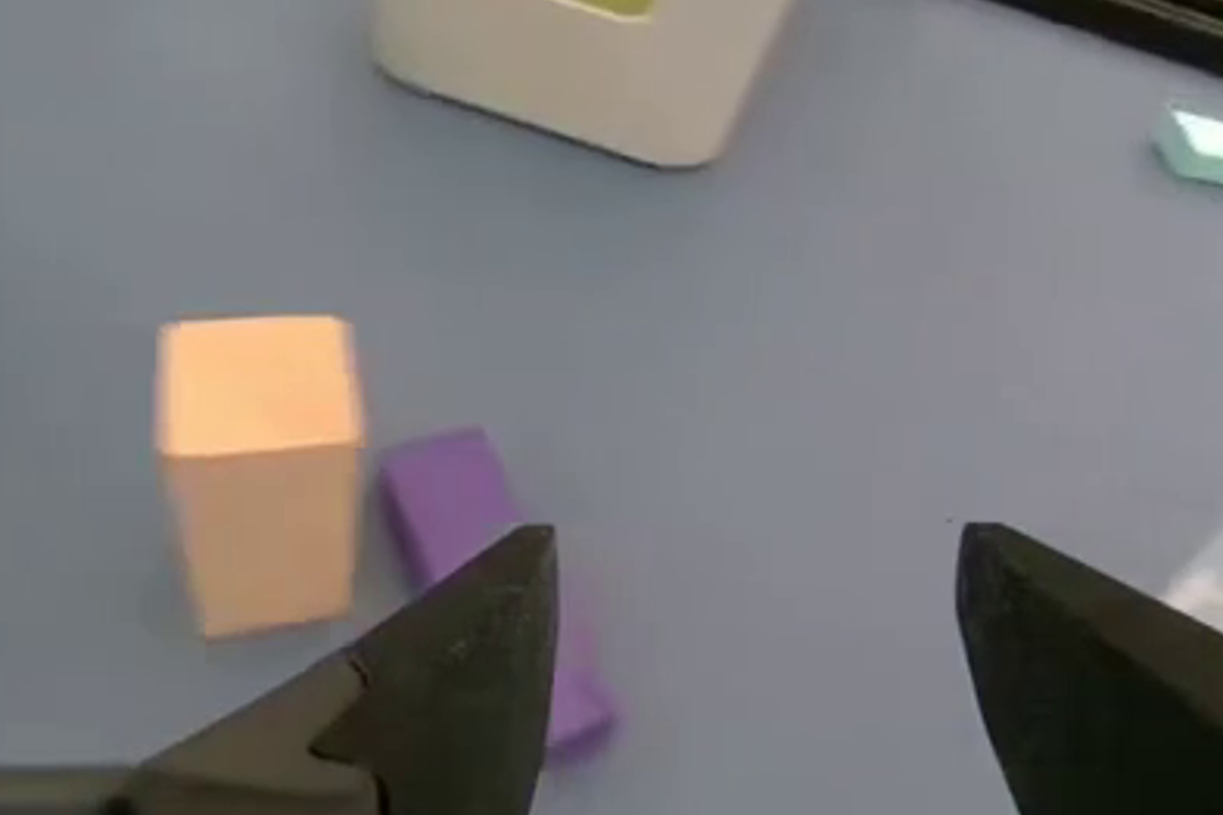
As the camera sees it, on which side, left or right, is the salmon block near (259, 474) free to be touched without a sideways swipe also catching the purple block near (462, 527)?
left
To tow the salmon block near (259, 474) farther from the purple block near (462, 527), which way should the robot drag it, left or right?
left
